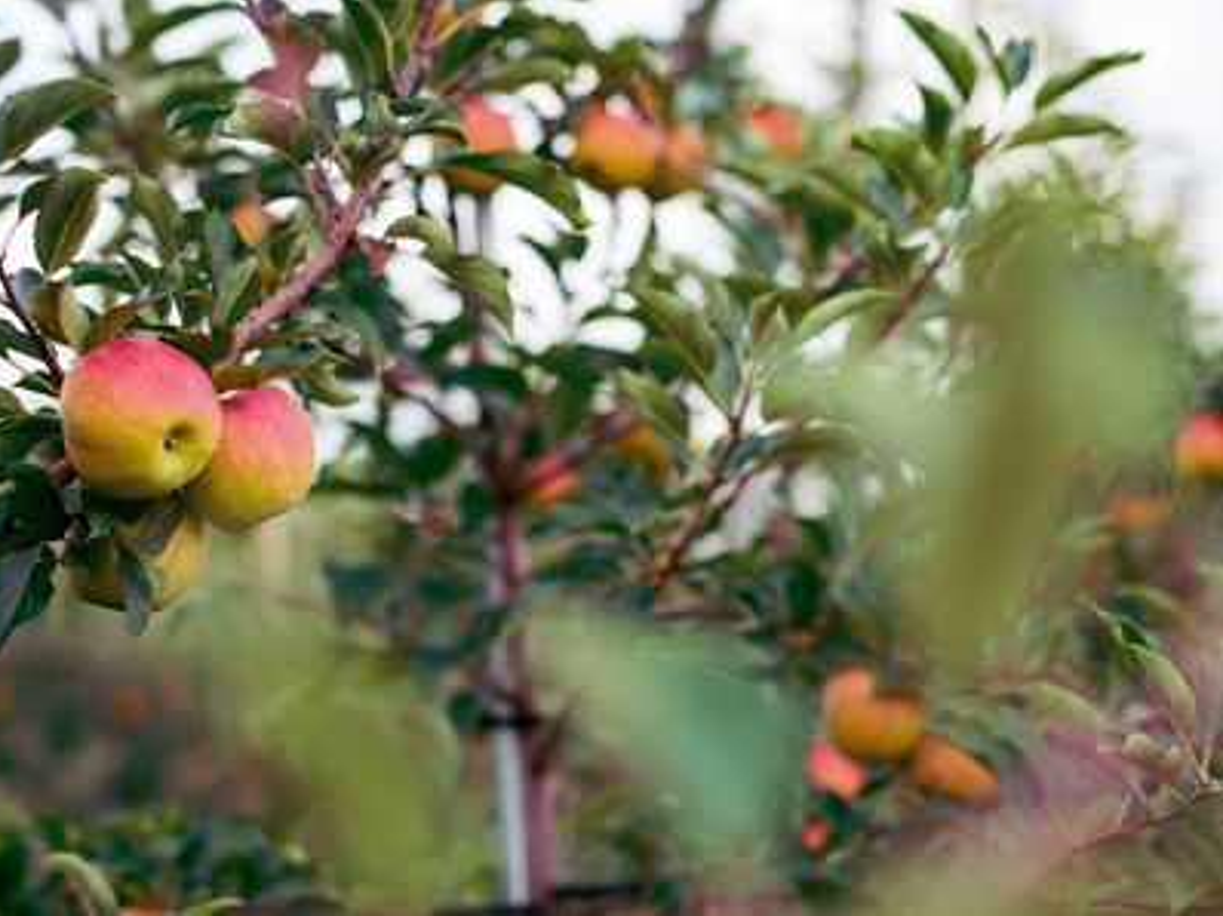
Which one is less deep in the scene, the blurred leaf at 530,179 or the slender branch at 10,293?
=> The slender branch
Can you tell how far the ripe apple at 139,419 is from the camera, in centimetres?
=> About 118.1 centimetres
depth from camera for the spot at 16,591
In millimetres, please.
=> About 1232 millimetres
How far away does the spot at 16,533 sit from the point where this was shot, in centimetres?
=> About 124.5 centimetres
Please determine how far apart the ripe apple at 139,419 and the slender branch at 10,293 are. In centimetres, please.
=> About 10.9 centimetres
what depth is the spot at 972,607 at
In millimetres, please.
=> About 610 millimetres
